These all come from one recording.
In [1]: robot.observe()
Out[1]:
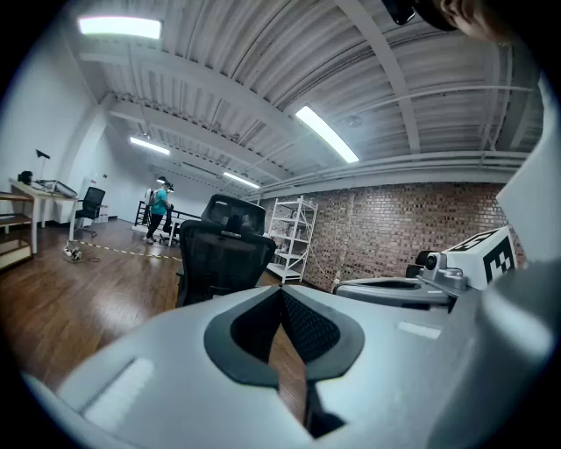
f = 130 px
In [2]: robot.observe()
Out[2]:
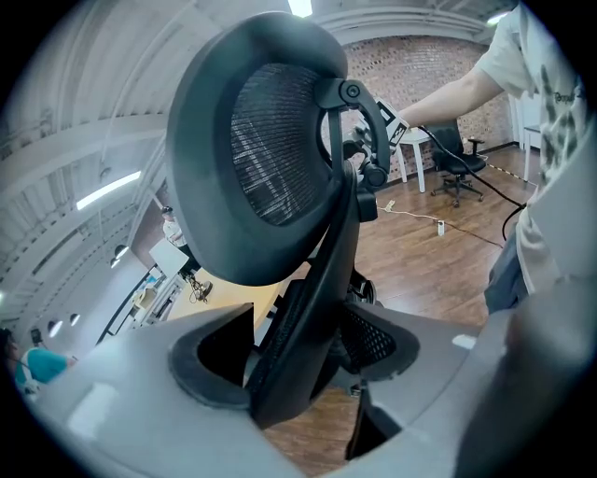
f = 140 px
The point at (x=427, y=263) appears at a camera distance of 0.94 metres.
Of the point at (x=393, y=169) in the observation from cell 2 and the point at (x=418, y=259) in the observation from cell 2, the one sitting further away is the point at (x=393, y=169) in the observation from cell 2.
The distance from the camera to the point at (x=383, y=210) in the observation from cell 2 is 1.78 metres.
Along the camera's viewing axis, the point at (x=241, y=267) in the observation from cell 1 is 0.72 metres out.
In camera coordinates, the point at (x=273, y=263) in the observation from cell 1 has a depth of 3.76 metres.
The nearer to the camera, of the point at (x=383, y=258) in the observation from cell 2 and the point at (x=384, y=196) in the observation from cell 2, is the point at (x=383, y=258) in the observation from cell 2.
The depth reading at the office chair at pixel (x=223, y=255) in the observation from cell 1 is 0.67 metres.
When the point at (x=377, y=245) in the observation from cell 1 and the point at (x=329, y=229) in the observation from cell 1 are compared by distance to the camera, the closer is the point at (x=377, y=245) in the observation from cell 1.
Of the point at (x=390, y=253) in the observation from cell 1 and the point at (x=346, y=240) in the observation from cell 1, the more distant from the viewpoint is the point at (x=346, y=240) in the observation from cell 1.
